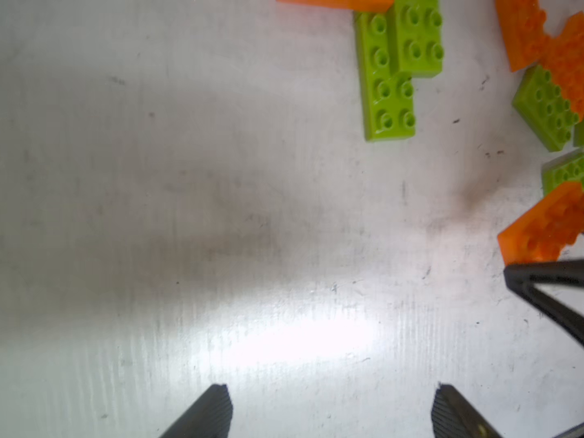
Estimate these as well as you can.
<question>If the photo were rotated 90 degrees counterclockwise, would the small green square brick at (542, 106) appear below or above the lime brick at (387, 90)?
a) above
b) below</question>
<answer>a</answer>
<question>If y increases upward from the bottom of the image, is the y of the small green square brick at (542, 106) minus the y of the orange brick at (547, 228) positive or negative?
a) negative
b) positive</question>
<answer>b</answer>
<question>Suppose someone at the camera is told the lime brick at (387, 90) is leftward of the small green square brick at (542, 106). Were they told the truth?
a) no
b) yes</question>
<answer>b</answer>
